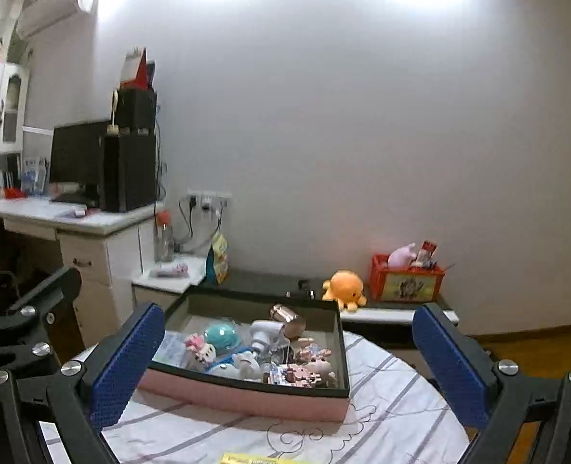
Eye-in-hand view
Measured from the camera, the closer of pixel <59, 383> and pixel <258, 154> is pixel <59, 383>.
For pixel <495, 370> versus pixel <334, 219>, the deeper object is pixel <334, 219>.
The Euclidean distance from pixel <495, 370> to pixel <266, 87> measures 146 centimetres.
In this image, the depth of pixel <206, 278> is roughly 136 centimetres.
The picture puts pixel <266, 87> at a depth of 132 centimetres.
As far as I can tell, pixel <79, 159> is 133 centimetres from the camera.
